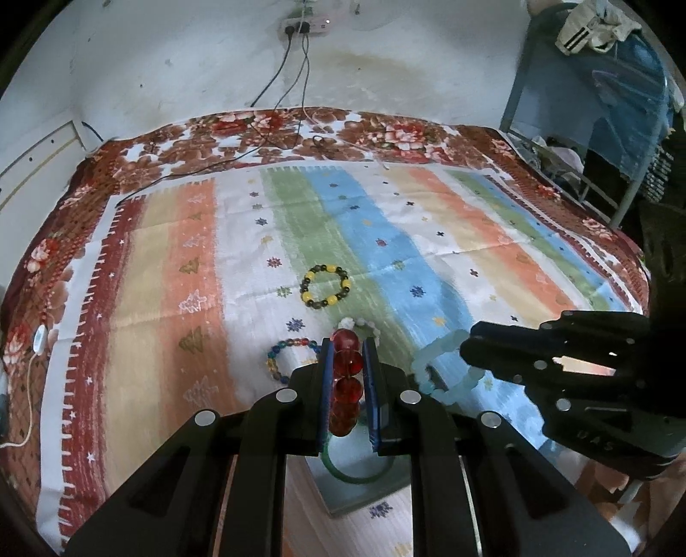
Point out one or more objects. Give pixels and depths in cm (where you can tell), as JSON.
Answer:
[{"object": "grey metal tray", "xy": [365, 489], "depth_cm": 19.6}, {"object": "pale blue bracelet", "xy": [446, 369]}, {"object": "green bangle", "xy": [339, 474]}]

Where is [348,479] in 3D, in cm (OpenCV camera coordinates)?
(0.1, 18.9, 20.2)

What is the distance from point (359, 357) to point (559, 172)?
1.631 meters

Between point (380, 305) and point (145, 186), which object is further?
point (145, 186)

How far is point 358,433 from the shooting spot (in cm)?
23.8

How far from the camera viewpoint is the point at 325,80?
824 millimetres

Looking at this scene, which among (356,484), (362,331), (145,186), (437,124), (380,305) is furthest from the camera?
(437,124)

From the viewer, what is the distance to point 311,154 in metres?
0.725

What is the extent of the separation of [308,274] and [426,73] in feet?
3.758

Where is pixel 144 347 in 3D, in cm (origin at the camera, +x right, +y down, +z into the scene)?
(-25.8, 8.2, 25.4)

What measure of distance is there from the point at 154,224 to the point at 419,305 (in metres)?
0.517

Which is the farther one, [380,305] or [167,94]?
[167,94]

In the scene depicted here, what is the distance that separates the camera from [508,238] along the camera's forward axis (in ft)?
1.881

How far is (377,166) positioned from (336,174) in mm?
160

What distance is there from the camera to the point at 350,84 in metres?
0.862

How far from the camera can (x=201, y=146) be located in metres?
0.660

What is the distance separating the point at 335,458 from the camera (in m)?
0.216

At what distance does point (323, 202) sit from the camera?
1.770 feet
